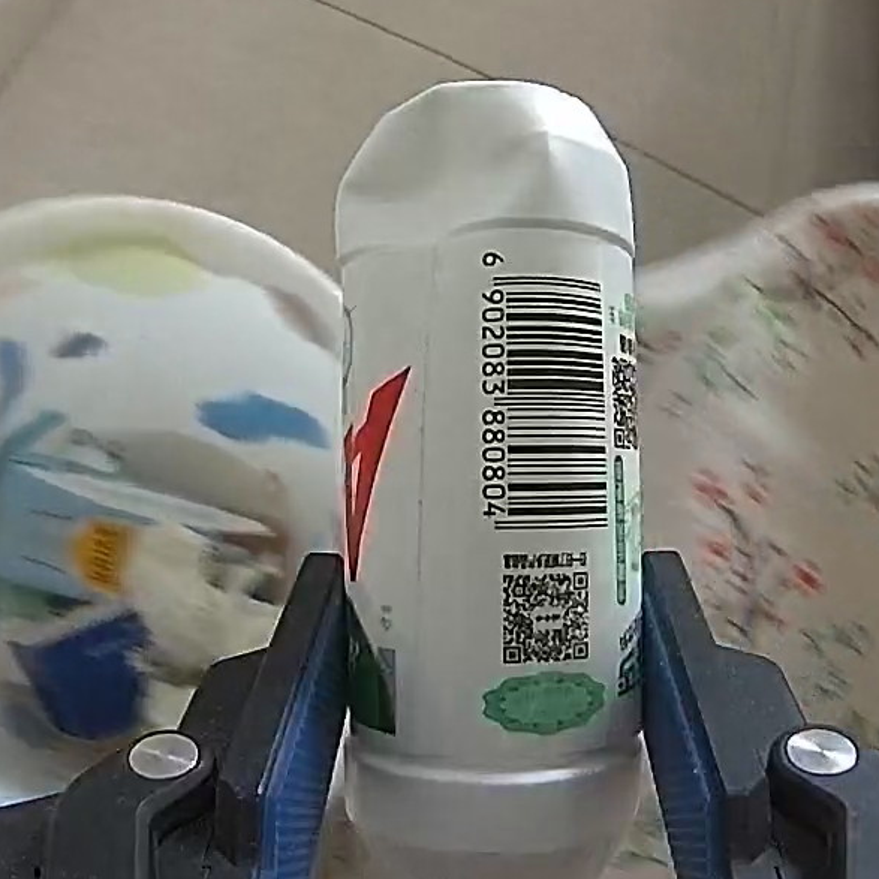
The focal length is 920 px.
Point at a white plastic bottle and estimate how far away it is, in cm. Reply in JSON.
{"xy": [487, 204], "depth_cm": 10.8}
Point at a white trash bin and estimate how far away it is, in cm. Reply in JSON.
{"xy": [169, 331], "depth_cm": 30.6}
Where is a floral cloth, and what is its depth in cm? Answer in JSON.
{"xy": [869, 379], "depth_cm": 30.9}
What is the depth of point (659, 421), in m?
0.290
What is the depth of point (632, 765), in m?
0.100
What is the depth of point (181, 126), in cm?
61.3
